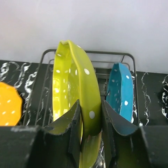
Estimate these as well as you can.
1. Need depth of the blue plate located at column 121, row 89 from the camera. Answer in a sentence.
In this image, the depth of the blue plate located at column 121, row 89 is roughly 9.6 inches.
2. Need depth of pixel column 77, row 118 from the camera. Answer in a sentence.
In this image, the depth of pixel column 77, row 118 is roughly 4.0 inches.
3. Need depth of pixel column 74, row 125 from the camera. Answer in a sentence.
In this image, the depth of pixel column 74, row 125 is roughly 3.5 inches.
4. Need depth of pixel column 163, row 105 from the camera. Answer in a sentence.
In this image, the depth of pixel column 163, row 105 is roughly 16.3 inches.
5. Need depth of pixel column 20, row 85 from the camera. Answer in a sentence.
In this image, the depth of pixel column 20, row 85 is roughly 18.8 inches.
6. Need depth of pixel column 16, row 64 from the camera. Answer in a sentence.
In this image, the depth of pixel column 16, row 64 is roughly 20.0 inches.
